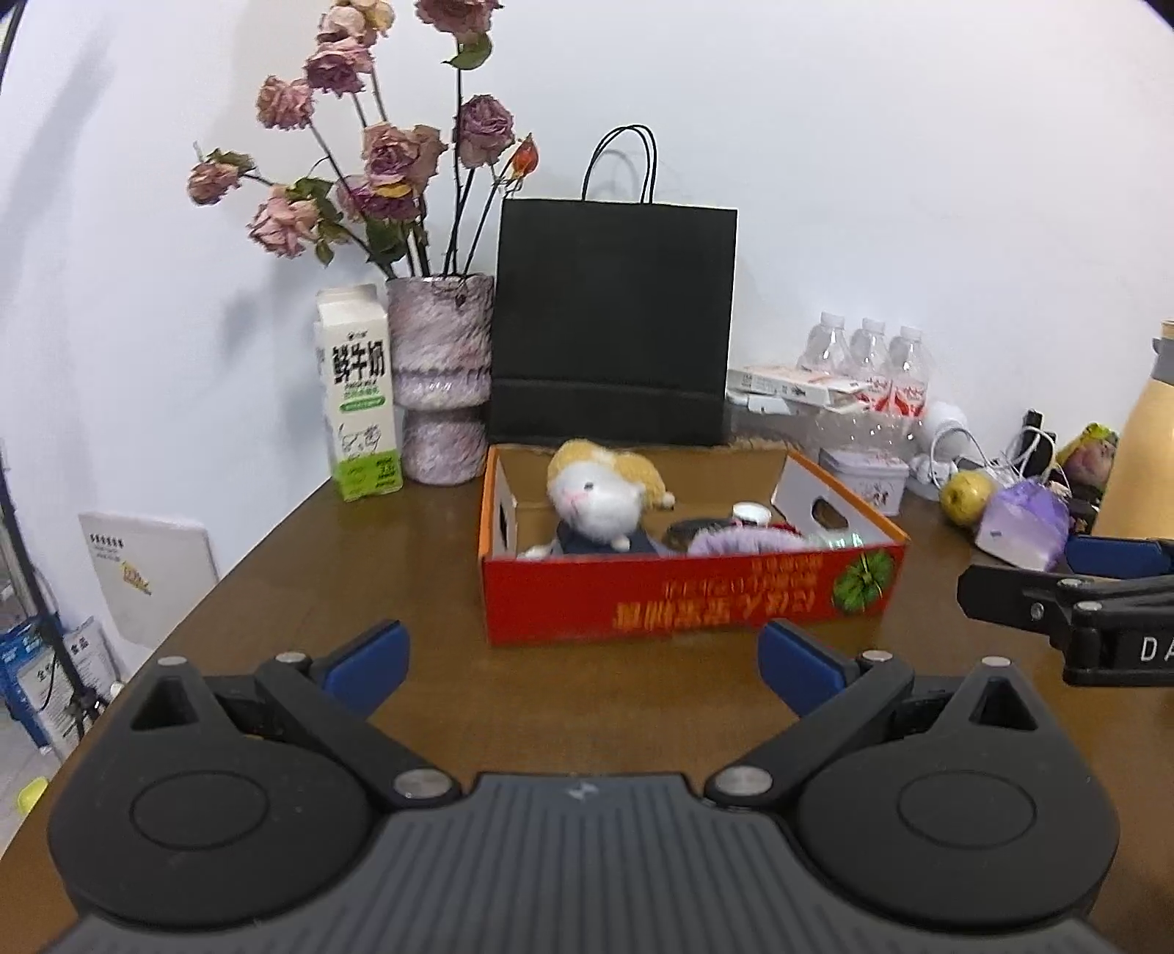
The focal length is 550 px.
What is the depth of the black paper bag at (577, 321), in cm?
58.0
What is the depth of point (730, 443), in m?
0.609
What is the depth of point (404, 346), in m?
0.554
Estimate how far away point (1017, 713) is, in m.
0.066
